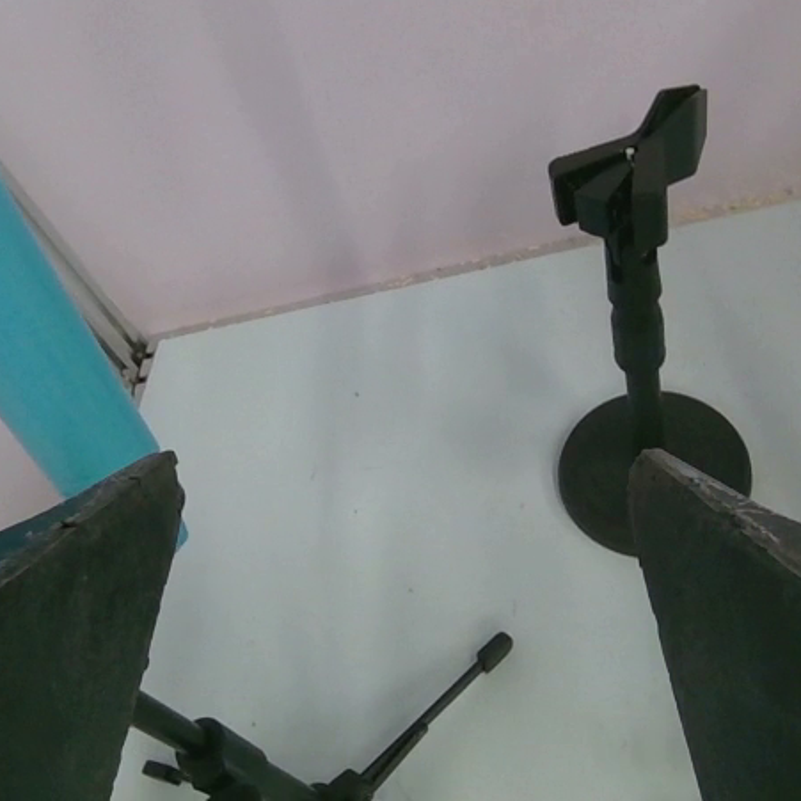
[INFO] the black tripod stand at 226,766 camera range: 0.266 metres.
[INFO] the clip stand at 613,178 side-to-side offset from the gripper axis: Right by 0.080 metres.
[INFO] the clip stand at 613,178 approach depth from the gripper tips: 0.167 metres.
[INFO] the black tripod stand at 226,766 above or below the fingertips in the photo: Below.
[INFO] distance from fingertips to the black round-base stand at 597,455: 0.330 metres.
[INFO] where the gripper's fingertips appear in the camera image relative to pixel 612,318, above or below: Below.
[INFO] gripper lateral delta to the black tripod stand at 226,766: Left by 0.063 metres.
